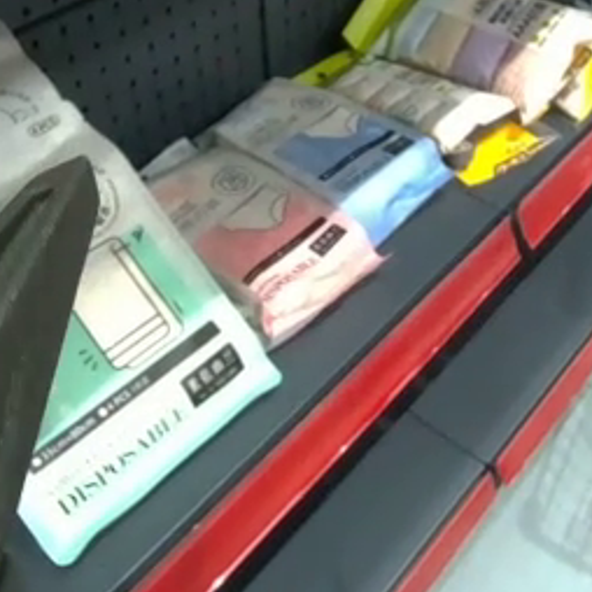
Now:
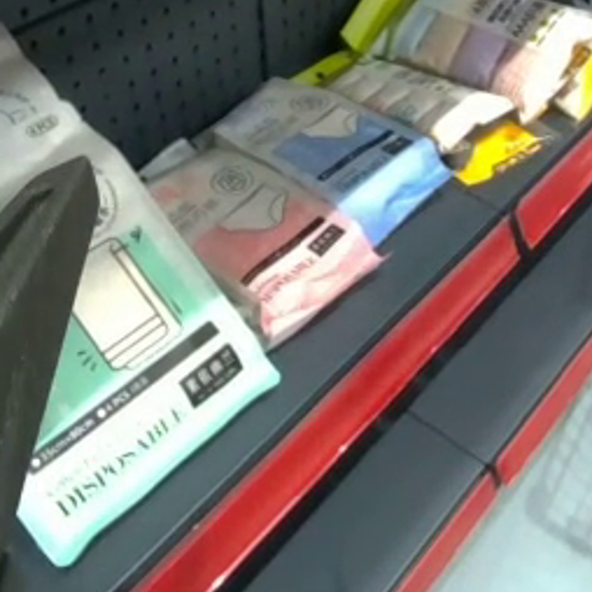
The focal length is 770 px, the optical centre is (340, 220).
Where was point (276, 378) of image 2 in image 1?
[277, 378]
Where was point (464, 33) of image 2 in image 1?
[466, 34]
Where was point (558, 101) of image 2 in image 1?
[559, 102]
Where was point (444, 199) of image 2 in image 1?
[445, 199]
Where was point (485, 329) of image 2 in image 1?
[486, 330]
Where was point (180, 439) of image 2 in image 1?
[181, 438]
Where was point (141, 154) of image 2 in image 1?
[142, 154]
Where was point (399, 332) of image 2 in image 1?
[400, 332]
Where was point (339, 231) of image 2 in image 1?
[340, 231]
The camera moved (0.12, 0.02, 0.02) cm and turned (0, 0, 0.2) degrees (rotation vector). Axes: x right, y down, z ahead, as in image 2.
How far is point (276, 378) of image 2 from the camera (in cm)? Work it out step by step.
Match in image 1: (277, 378)
Lens distortion: small
With the camera's turn undone = (277, 378) rotated by (0, 0, -0.2) degrees = (278, 378)
Shift in x = 278 - 276 = 2 px, too small to triangulate
Depth: about 51.1 cm
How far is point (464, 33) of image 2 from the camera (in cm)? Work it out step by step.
Match in image 1: (466, 34)
Lens distortion: small
With the camera's turn undone = (466, 34) rotated by (0, 0, -0.2) degrees = (465, 34)
Shift in x = 465 - 464 = 1 px, too small to triangulate
Depth: about 74.5 cm
